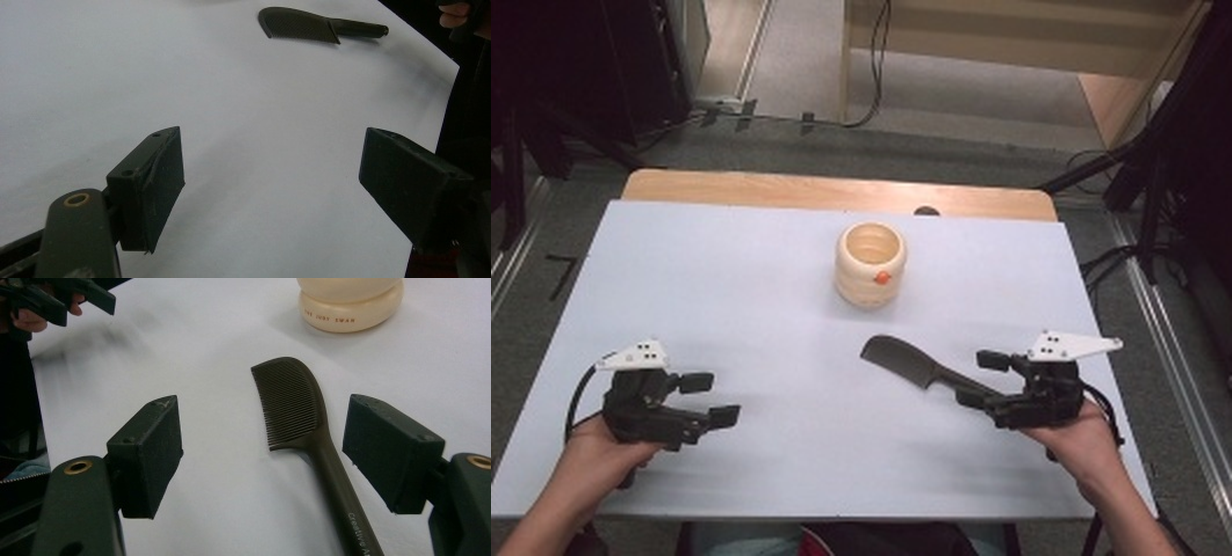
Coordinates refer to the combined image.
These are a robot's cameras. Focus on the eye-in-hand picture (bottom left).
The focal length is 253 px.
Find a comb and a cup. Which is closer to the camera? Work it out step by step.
Comb: at (295, 409), depth ≈ 20.5 cm
Cup: at (349, 300), depth ≈ 22.8 cm
Comparison: 20.5 < 22.8
Closer to the camera: comb
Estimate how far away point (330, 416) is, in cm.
20.1
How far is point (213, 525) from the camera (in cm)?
17.0
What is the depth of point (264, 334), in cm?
29.2
